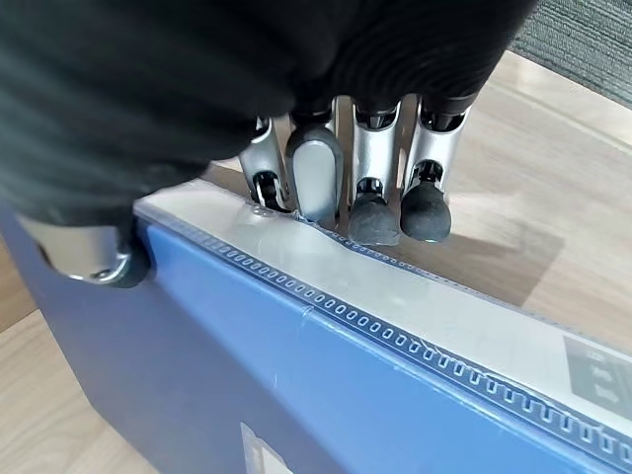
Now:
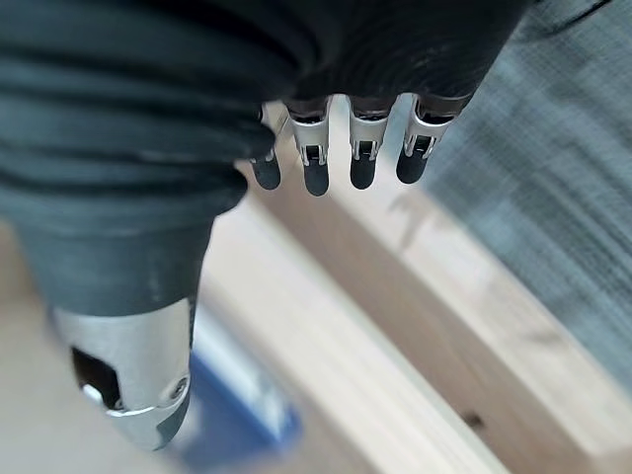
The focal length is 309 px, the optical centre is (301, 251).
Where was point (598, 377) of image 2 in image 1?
out of view
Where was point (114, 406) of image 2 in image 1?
on the gripper
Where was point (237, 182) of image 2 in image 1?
on the gripper
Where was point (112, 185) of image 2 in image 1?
on the gripper
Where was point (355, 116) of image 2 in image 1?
on the gripper
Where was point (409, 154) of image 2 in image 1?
on the gripper
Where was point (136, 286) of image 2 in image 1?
on the gripper
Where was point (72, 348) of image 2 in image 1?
on the gripper
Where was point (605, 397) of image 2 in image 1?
out of view
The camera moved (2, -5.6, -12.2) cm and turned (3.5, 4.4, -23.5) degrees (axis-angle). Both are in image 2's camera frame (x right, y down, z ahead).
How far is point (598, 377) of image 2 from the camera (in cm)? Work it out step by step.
Same point in image 1: out of view, so can't triangulate
Depth by eye: about 51.3 cm
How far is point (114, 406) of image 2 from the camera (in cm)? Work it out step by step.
Same point in image 1: it moves with the camera, so can't triangulate
Depth by eye: about 7.0 cm
